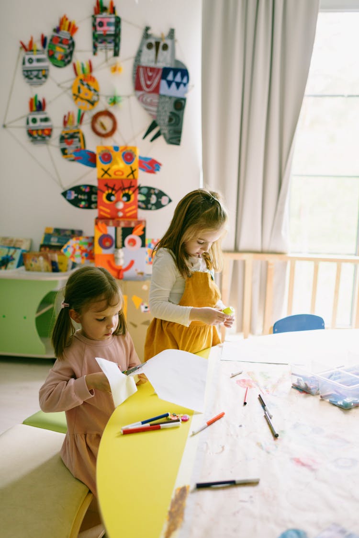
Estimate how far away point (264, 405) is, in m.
0.890
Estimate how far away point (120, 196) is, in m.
2.381
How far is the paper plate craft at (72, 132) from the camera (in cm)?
265.4
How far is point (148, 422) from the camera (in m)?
0.829
